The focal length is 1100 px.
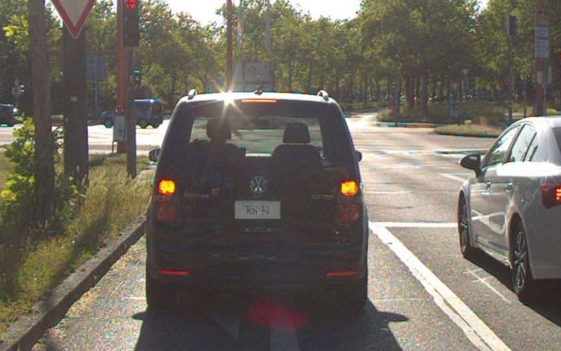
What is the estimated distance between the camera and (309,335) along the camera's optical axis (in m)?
7.71

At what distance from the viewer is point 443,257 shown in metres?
11.6

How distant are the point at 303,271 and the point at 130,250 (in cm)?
414

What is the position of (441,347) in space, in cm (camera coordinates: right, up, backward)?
(105, -106, -725)

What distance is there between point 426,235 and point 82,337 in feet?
22.1

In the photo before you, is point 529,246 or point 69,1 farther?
point 69,1

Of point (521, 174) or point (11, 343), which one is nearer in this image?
point (11, 343)

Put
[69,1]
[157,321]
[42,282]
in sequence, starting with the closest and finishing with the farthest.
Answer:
[157,321], [42,282], [69,1]

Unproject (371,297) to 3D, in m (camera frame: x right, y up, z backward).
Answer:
(0.70, -0.89, -8.56)

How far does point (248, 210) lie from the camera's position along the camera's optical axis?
807cm

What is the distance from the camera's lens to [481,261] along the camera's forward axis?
11.4 metres

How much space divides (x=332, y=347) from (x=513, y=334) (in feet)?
4.35

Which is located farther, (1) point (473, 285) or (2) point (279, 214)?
(1) point (473, 285)

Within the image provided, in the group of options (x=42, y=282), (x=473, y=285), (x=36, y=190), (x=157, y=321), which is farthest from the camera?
(x=36, y=190)

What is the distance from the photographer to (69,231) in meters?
12.1

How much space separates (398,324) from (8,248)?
12.0ft

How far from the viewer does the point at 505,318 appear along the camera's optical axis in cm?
825

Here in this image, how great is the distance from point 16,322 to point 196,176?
1654 mm

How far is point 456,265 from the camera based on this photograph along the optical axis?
11010 mm

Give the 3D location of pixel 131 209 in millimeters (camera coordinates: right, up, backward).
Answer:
(-1905, -414, -14086)

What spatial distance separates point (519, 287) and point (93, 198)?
6115 mm

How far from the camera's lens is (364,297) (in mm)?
8447

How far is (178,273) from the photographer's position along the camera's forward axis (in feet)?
26.4
